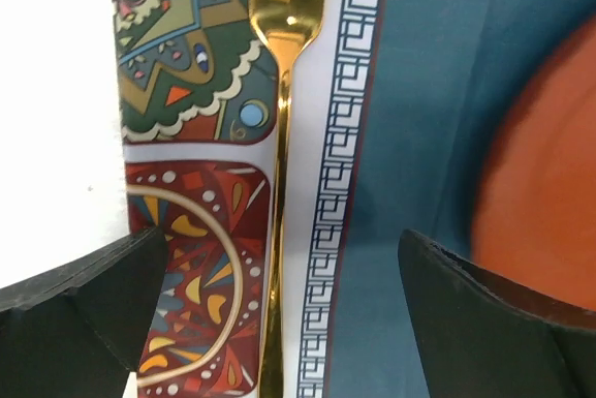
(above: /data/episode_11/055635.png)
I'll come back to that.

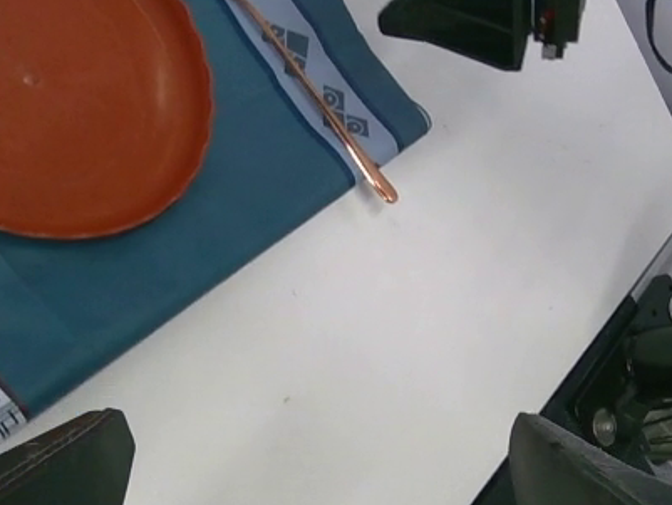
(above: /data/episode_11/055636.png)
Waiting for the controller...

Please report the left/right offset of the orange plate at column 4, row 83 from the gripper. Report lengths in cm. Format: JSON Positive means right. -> {"right_cm": -16}
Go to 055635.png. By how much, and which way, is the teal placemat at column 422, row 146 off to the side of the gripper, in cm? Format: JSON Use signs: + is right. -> {"right_cm": 5}
